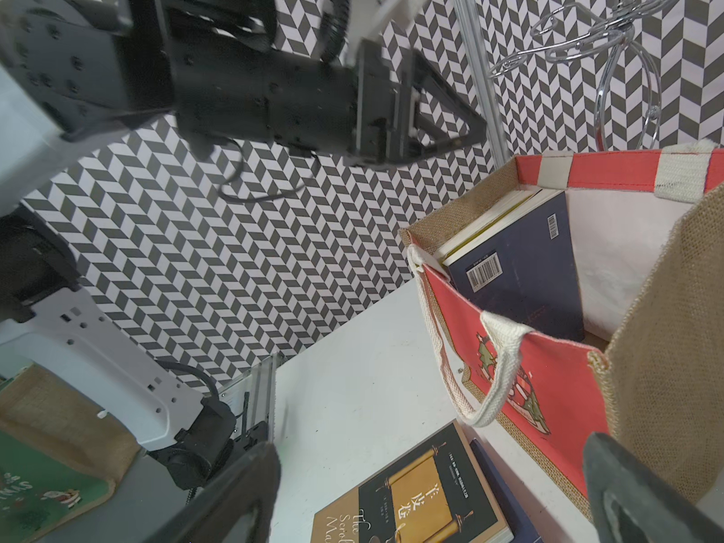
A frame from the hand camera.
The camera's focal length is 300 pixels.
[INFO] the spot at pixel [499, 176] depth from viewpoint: 34.4cm
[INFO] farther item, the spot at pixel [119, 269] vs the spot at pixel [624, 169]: the spot at pixel [119, 269]
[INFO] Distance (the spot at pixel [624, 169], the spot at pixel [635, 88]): 29.0cm
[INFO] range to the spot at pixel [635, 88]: 40.0cm
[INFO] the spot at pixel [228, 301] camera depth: 70.2cm
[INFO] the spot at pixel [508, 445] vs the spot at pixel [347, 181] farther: the spot at pixel [347, 181]
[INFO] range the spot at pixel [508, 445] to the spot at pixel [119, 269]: 71.8cm
